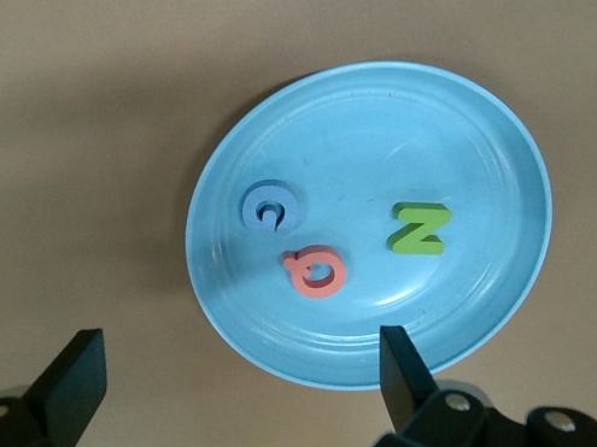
Relative to the jaws, the side-to-side position of the blue plate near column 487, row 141 is 12.7cm right.
The gripper's remaining advance to be level with the blue plate is 9.2cm.
